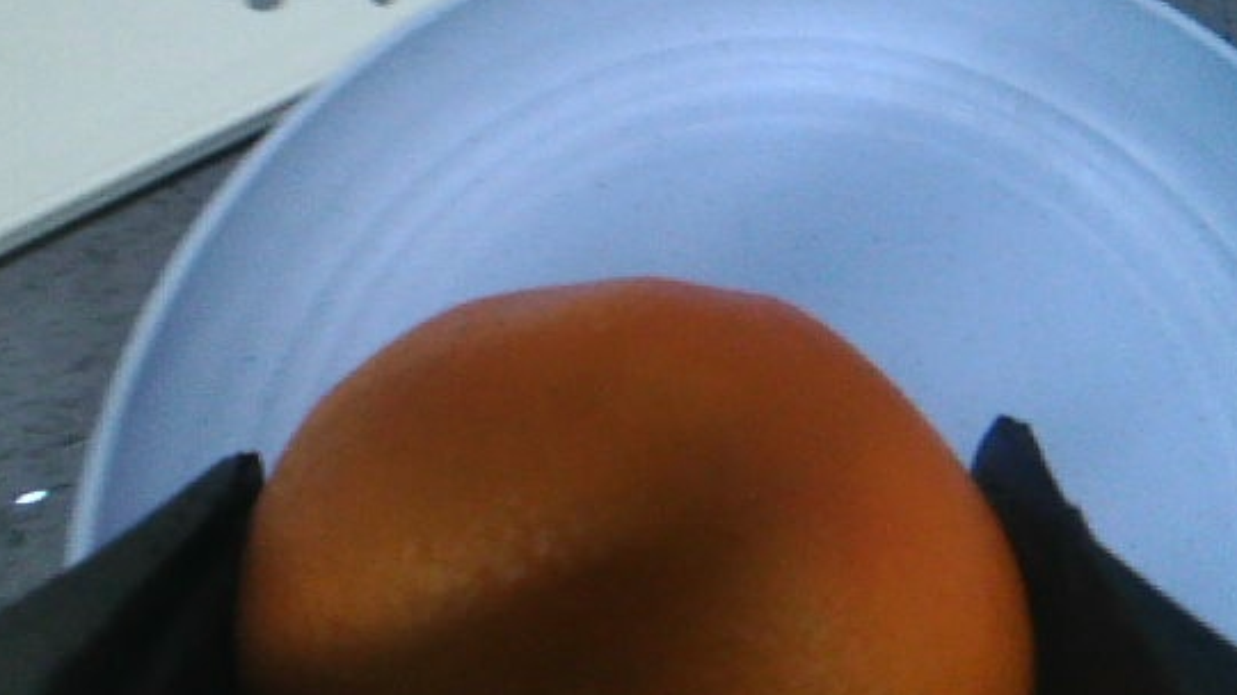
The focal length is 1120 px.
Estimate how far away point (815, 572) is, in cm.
8.2
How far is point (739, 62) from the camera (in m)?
0.22
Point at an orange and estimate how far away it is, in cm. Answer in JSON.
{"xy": [632, 611], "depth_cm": 8.0}
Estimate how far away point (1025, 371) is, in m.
0.22
